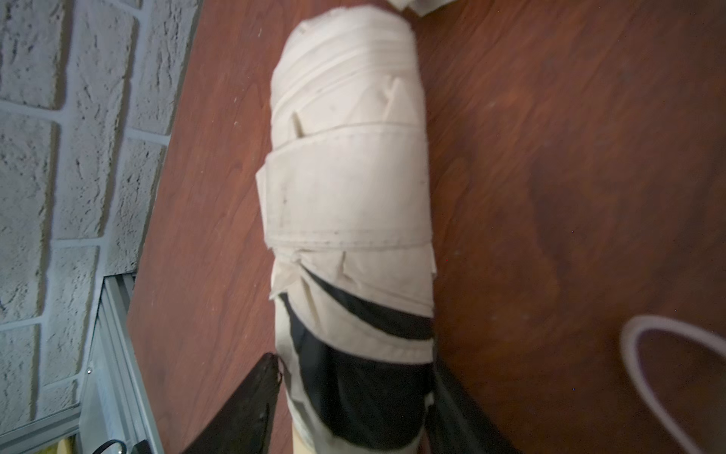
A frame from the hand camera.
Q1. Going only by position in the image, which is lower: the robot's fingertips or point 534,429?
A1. point 534,429

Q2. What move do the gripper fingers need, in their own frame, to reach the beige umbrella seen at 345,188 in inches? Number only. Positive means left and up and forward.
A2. 0.1, 2.6, 0.1

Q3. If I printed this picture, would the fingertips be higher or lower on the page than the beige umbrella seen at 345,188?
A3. lower

